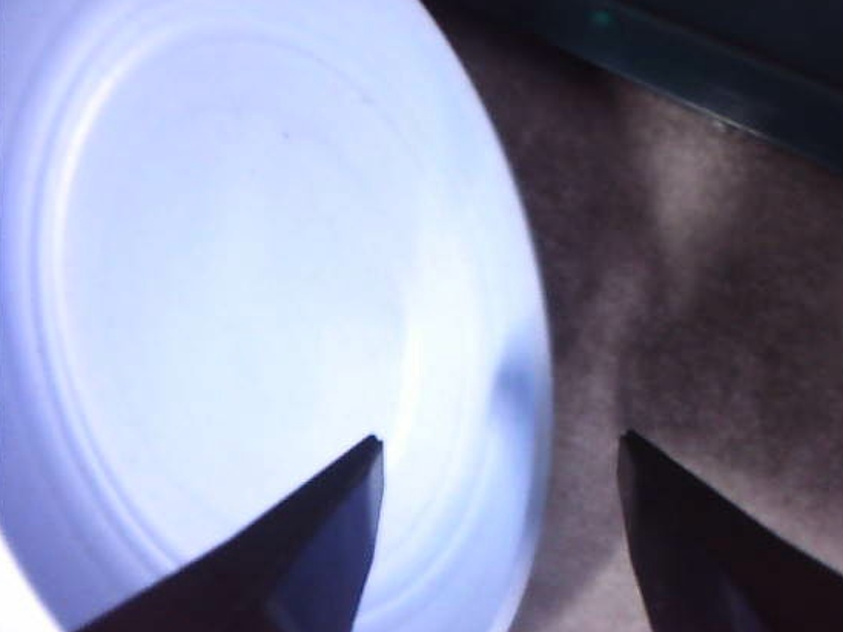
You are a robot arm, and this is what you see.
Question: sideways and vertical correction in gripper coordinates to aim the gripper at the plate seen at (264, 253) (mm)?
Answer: In the gripper's own frame, pointing the fingers straight at the plate seen at (264, 253) calls for a shift of 55 mm to the left and 21 mm up.

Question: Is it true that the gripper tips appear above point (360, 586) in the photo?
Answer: Yes.

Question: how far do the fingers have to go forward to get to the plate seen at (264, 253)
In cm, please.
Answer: The axial distance from the jaws to the plate seen at (264, 253) is 5.0 cm.

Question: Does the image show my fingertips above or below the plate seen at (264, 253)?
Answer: The fingertips appear below the plate seen at (264, 253) in the image.

